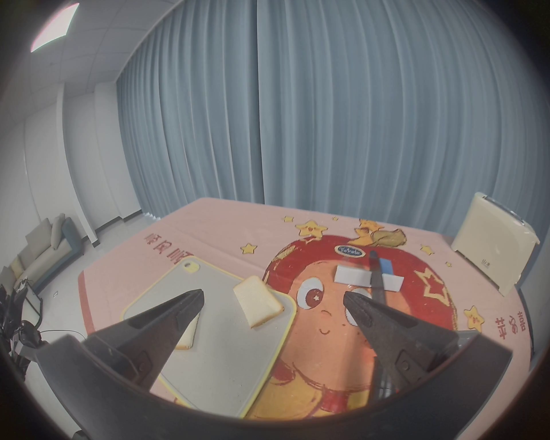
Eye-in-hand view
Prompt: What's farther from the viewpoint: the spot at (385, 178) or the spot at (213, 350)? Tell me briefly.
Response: The spot at (385, 178).

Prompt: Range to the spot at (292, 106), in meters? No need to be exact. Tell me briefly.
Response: Roughly 0.72 m from the viewpoint.

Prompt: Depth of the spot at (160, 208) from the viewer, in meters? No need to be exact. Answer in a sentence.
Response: That's 1.95 m.

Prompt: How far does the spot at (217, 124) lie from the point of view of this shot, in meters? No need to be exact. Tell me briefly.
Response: Maybe 0.98 m.

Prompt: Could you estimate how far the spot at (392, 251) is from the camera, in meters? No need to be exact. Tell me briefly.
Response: 0.28 m.

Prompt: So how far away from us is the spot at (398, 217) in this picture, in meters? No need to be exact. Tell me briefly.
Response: 0.75 m, roughly.

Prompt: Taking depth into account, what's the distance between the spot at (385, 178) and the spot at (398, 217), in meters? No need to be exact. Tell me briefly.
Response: Straight line: 0.26 m.

